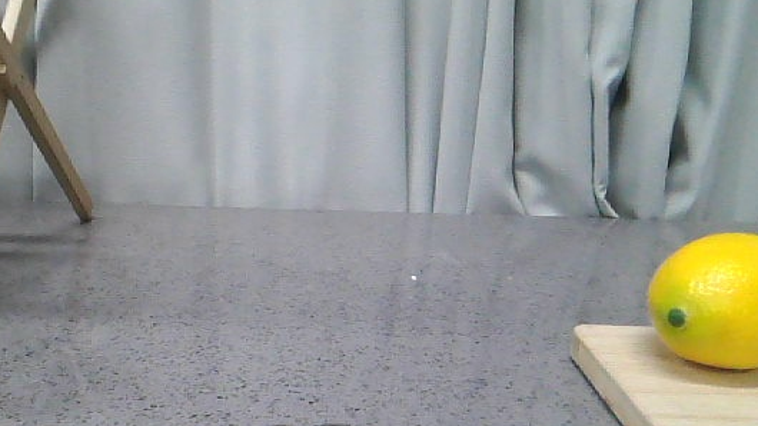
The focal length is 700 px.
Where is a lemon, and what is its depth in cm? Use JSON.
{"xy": [707, 290], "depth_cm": 31.7}
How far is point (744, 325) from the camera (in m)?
0.311
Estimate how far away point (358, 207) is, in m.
0.716
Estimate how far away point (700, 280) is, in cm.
32.1
